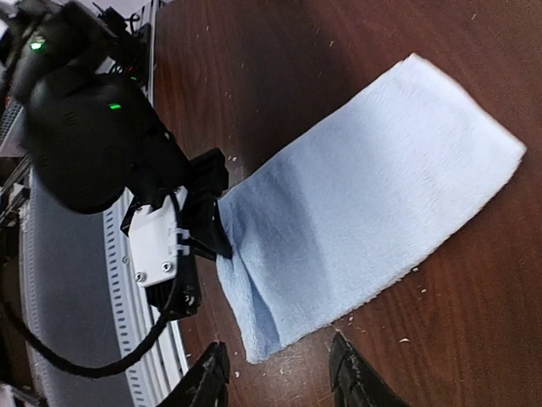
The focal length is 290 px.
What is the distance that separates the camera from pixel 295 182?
0.961 feet

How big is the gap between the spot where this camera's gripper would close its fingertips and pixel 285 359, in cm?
20.1

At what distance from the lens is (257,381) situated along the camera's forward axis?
0.27 metres

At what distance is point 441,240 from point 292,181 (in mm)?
158

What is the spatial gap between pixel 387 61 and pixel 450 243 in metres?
0.21

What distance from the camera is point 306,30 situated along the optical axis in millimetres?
344

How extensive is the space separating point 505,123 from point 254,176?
28.1 cm

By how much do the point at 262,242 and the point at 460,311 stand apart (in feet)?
0.68

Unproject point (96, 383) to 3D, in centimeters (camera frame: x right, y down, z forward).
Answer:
(-30.3, 30.7, 35.2)

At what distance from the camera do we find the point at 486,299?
204mm

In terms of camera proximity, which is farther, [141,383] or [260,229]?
[141,383]

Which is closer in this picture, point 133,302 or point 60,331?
point 133,302

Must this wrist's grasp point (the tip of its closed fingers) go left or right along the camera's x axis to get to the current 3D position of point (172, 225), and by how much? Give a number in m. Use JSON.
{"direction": "left", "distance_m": 0.074}

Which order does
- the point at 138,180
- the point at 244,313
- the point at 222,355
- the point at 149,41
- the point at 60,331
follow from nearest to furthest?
1. the point at 222,355
2. the point at 138,180
3. the point at 244,313
4. the point at 60,331
5. the point at 149,41

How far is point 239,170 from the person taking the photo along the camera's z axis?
13.06 inches

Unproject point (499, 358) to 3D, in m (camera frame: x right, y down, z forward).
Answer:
(0.210, 0.147, 0.184)

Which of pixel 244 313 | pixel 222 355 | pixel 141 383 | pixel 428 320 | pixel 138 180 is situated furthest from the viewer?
pixel 141 383

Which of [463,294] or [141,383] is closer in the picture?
[463,294]

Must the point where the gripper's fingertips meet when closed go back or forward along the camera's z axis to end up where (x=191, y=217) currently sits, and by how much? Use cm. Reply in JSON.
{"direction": "forward", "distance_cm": 13.2}

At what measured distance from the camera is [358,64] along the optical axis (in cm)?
30.3

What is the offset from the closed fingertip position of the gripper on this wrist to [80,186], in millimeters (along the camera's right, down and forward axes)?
(-102, -63, 33)

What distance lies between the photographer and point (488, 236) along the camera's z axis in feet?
0.71

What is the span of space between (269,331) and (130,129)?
0.727 feet

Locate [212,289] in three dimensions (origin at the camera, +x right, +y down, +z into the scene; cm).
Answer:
(-7.2, 9.9, 31.1)

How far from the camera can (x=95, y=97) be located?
4.49 inches

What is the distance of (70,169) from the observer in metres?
0.12

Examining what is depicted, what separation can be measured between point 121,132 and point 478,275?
29.4cm
